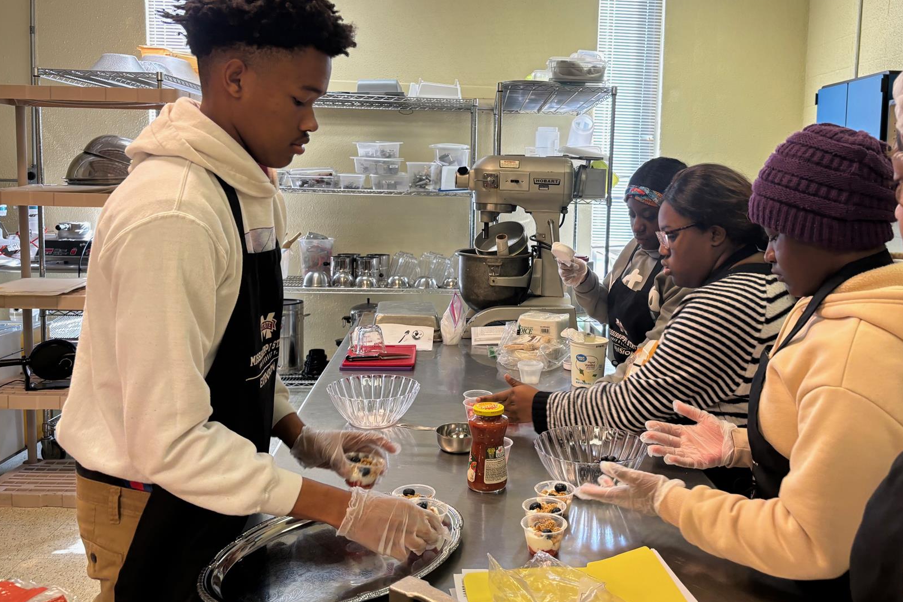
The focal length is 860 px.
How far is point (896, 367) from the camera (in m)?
1.055
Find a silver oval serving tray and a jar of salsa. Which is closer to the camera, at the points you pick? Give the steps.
Silver oval serving tray: at (307, 569), depth ≈ 119.4 cm
Jar of salsa: at (488, 449), depth ≈ 142.1 cm
Compare the depths: 119.4 < 142.1
Closer: silver oval serving tray
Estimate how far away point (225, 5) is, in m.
1.232
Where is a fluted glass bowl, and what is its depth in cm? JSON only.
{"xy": [587, 451], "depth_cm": 154.7}
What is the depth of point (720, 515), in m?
1.165
